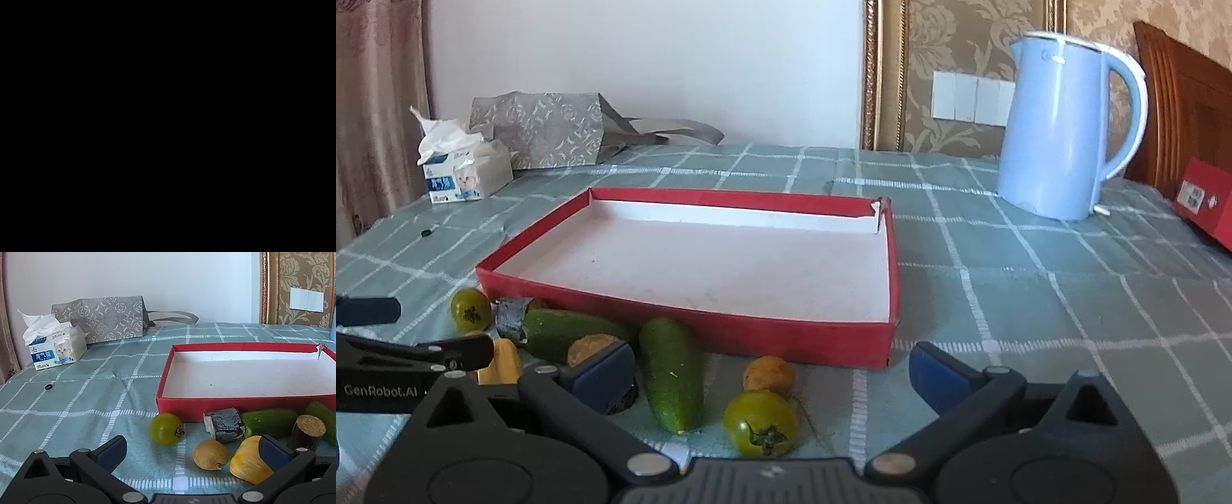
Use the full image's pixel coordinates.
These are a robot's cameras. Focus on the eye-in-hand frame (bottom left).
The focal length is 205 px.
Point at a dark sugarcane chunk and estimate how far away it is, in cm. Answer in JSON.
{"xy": [224, 424], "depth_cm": 19.3}
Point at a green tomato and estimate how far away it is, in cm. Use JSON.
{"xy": [166, 428], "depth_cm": 19.3}
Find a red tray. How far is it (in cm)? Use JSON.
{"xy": [264, 402], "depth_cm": 21.3}
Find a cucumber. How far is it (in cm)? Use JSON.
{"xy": [270, 422], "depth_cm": 19.0}
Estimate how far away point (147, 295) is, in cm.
76.1
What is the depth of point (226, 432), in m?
0.193
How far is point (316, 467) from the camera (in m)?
0.080
